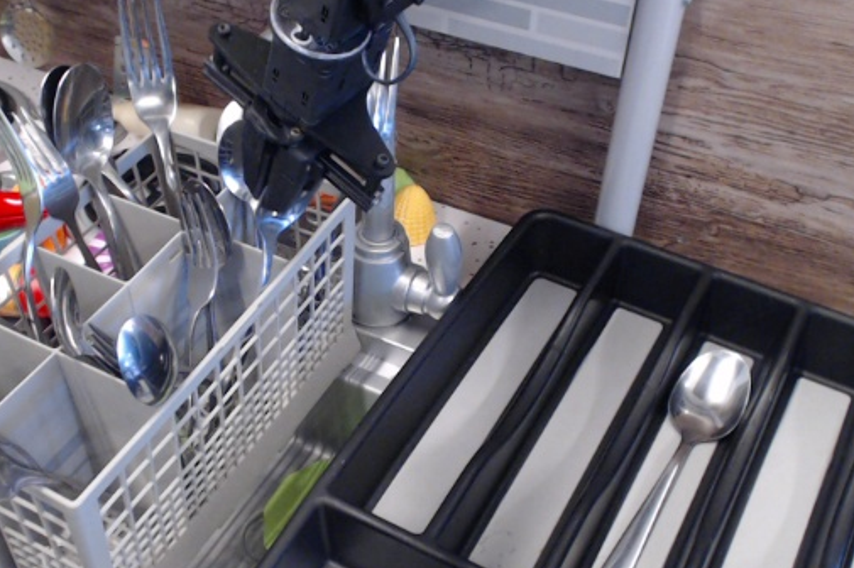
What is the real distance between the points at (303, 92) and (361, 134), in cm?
3.2
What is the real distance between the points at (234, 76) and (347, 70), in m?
0.065
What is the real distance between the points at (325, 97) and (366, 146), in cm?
2.7
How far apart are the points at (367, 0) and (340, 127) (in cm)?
7.2
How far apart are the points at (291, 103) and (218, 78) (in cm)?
5.1
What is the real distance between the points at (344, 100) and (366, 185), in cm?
3.7
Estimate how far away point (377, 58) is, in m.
0.438
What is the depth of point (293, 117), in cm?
43.2
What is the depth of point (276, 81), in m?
0.426
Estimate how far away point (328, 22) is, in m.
0.384
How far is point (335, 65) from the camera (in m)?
0.406
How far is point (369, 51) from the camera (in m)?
0.425
